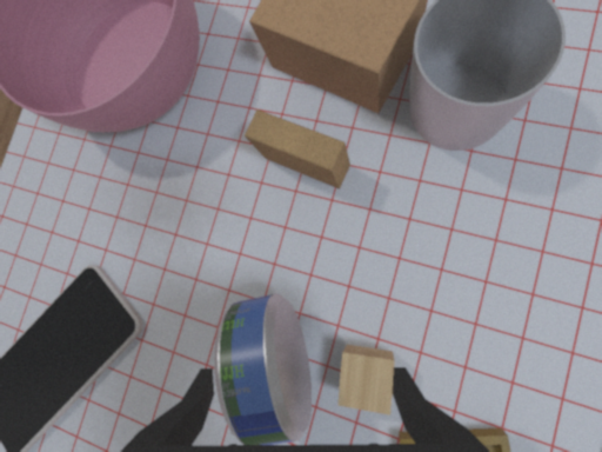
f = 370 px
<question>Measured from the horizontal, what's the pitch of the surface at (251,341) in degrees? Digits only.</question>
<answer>27</answer>
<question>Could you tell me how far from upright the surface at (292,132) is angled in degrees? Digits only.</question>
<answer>90</answer>
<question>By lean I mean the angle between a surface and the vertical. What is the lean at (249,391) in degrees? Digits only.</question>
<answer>85</answer>
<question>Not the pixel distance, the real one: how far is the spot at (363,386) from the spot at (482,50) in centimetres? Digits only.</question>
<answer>23.7</answer>
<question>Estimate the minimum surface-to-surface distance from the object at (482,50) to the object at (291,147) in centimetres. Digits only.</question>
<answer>5.1</answer>
